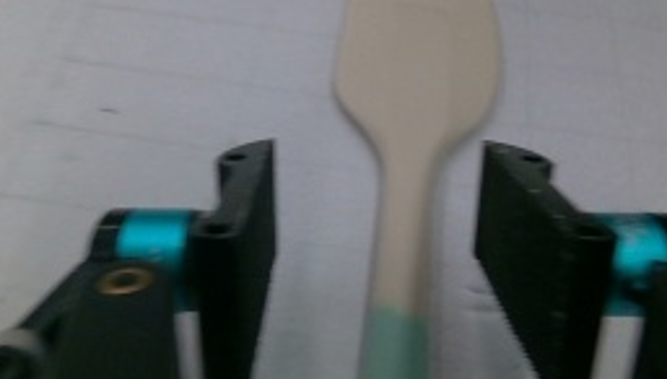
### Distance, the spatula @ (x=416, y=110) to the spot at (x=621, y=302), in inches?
Somewhere around 3.0 inches.

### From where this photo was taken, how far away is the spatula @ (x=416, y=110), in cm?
Its depth is about 14.0 centimeters.

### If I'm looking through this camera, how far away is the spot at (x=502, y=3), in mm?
About 158 millimeters.

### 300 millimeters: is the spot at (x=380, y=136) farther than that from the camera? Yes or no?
no

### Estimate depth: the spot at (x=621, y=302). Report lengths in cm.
It's 7.5 centimeters away.

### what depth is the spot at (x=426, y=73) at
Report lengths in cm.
The spot at (x=426, y=73) sits about 14.6 centimeters away.

